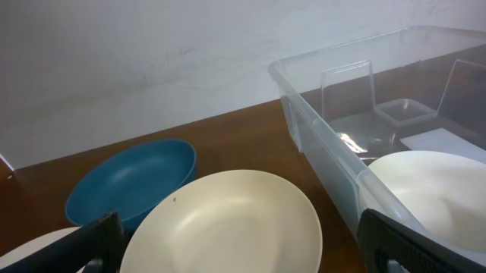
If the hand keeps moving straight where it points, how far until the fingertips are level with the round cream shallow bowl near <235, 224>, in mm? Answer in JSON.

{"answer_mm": 161}

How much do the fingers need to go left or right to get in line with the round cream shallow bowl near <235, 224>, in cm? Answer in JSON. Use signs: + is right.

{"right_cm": -1.0}

